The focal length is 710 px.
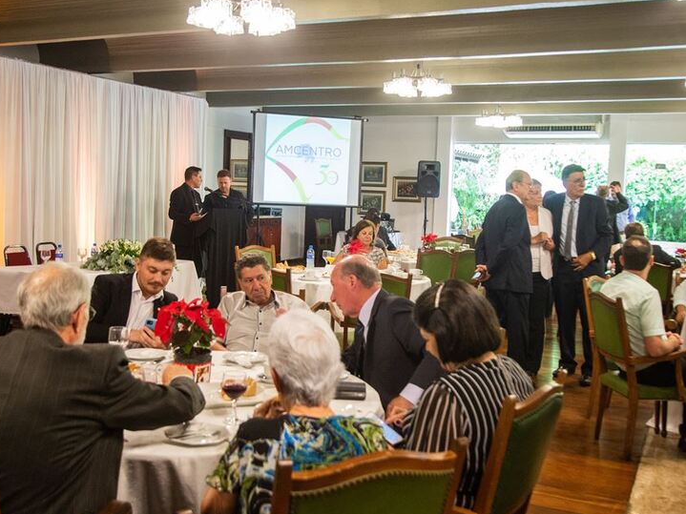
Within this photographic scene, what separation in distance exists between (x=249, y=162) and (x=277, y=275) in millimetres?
6417

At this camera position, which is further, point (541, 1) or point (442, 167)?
point (442, 167)

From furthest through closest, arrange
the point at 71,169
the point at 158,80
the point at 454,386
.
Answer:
the point at 158,80 → the point at 71,169 → the point at 454,386

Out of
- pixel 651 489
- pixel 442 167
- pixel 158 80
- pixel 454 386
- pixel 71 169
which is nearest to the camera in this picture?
pixel 454 386

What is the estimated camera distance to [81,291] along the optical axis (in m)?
1.93

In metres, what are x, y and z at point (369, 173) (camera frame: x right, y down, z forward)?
(0.55, -1.75, 14.89)

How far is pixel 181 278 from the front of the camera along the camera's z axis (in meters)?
7.25

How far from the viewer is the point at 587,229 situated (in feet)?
20.3

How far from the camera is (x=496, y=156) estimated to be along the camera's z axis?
49.2 ft

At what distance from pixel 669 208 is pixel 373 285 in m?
12.0

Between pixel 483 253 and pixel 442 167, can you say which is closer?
pixel 483 253

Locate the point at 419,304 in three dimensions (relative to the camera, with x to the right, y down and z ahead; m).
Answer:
(0.25, 0.16, 2.36)

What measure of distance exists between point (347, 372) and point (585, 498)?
151 cm

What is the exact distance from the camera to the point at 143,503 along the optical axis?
2.14 metres

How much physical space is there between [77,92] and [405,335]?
7132 mm

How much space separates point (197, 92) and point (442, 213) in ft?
18.4

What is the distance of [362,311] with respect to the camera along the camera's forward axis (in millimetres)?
3284

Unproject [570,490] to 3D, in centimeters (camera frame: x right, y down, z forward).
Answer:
(119, 123, 385)

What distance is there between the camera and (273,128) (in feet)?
37.7

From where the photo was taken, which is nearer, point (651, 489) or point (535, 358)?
point (651, 489)

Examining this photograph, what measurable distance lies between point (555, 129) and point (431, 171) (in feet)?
8.49

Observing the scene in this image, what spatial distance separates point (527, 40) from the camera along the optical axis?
6.89 metres

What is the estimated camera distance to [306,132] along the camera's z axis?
11768mm
